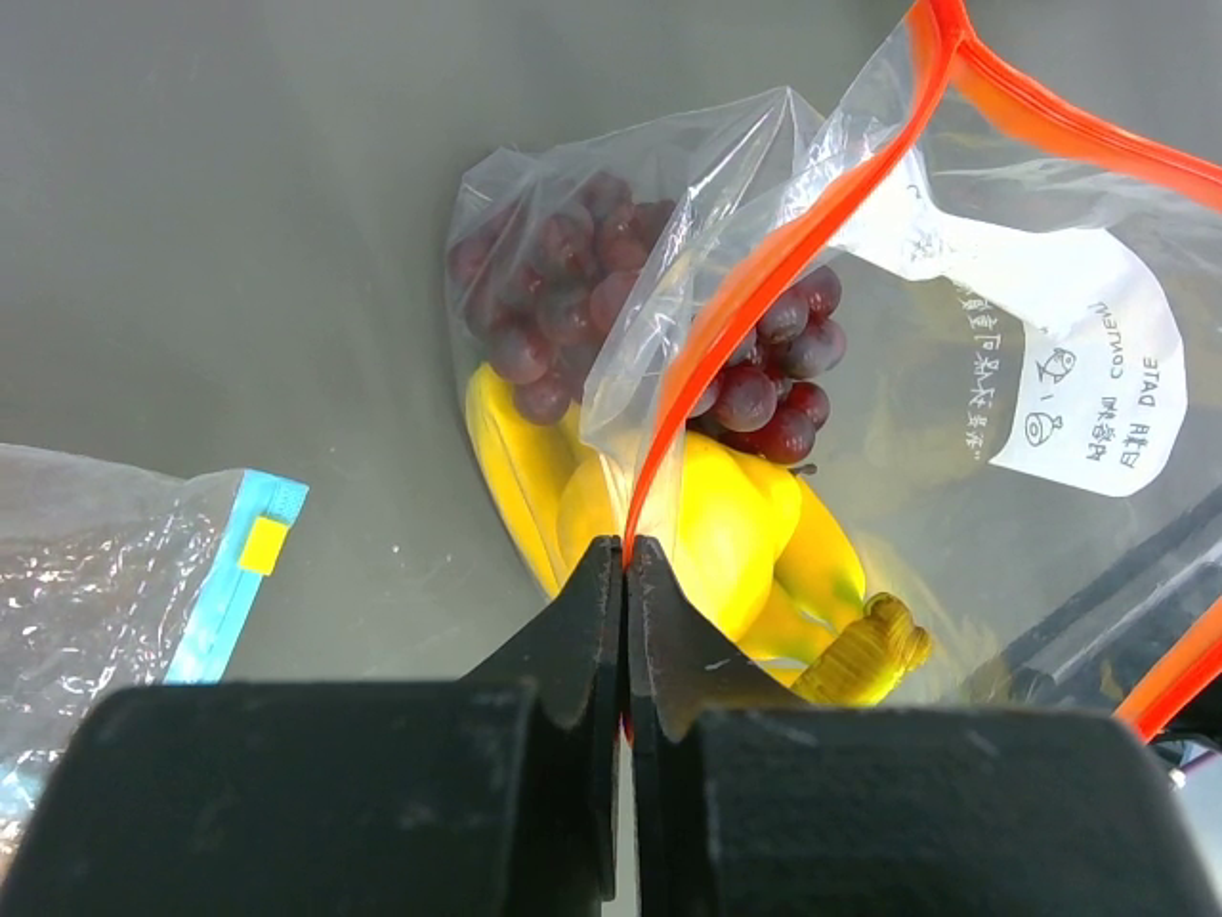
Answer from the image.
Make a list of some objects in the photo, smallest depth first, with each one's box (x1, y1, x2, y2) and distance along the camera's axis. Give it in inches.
- clear blue-zipper plastic bag: [0, 445, 307, 877], 7.5 in
- yellow lemon: [558, 434, 775, 640], 9.4 in
- yellow banana: [737, 579, 836, 665], 10.3 in
- yellow banana: [558, 403, 598, 466], 10.4 in
- red grape bunch: [447, 172, 846, 464], 10.4 in
- yellow banana: [466, 363, 577, 598], 10.6 in
- yellow banana: [773, 478, 865, 632], 10.7 in

